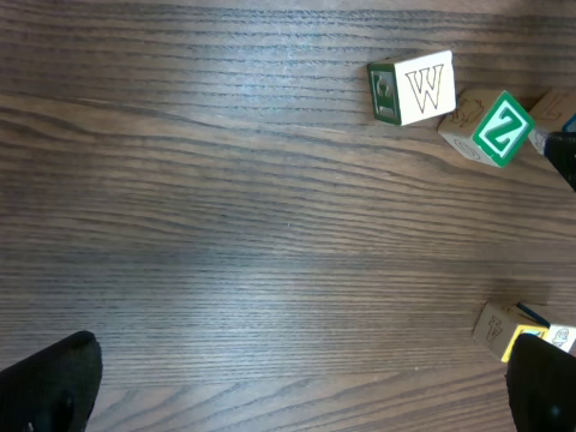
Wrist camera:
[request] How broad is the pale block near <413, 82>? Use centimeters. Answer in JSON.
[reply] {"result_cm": 4.0}
